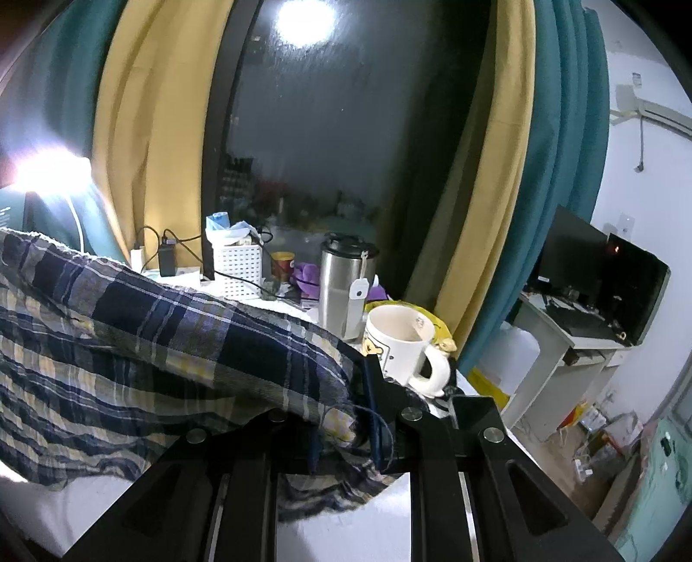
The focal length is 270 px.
Prompt: What's the range from the camera to pixel (x=317, y=274)?
(A) 501mm
(B) 1042mm
Response: (A) 501mm

Prompt: Quick one: pixel (x=265, y=280) nearer the lens than pixel (x=340, y=355)?
(A) No
(B) Yes
Response: (A) No

Prompt: How far does the camera sit from pixel (x=349, y=172)?
(A) 568mm
(B) 83mm
(C) 300mm
(D) 158mm
Response: (A) 568mm

Prompt: i need the depth for pixel (x=491, y=336)
(A) 566mm
(B) 396mm
(C) 810mm
Response: (C) 810mm

Prompt: Need depth of pixel (x=350, y=515) from the camera.
(A) 54mm
(B) 102mm
(C) 370mm
(D) 195mm
Response: (D) 195mm

Prompt: Give me the depth of pixel (x=475, y=336).
(A) 749mm
(B) 380mm
(C) 97mm
(D) 192mm
Response: (A) 749mm

Prompt: What's the 3D distance pixel (x=265, y=280) to pixel (x=349, y=172)?
(A) 498mm
(B) 195mm
(C) 312mm
Response: (C) 312mm

